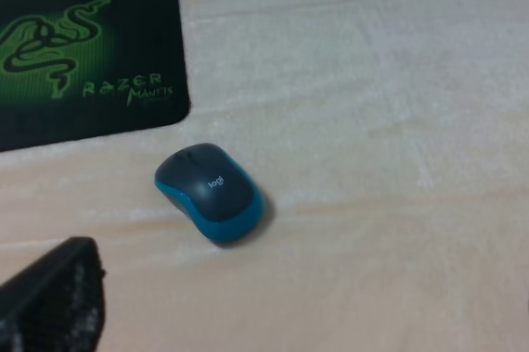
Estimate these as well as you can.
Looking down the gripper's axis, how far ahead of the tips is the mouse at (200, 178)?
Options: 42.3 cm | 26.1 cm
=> 26.1 cm
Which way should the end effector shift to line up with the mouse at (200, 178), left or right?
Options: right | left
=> left
